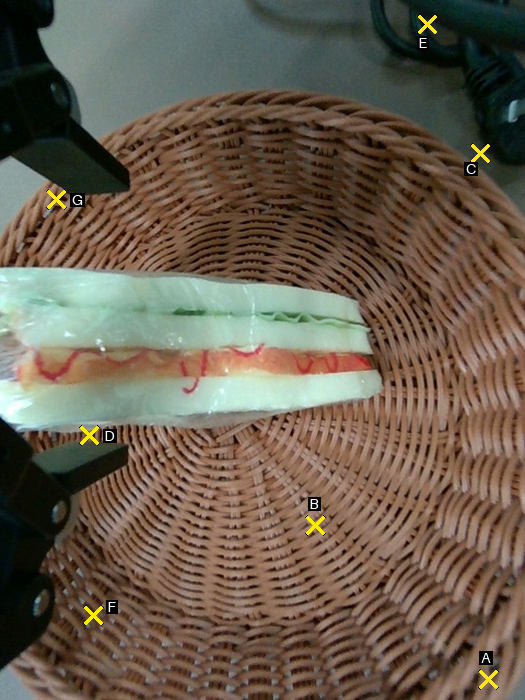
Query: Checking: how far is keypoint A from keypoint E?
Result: About 305 millimetres
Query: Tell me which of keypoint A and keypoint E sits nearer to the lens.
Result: Keypoint A
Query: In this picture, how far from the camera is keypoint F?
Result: About 211 millimetres
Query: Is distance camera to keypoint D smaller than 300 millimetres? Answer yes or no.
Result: Yes
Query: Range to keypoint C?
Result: About 219 millimetres
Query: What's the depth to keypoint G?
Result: About 226 millimetres
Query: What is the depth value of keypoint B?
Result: About 201 millimetres
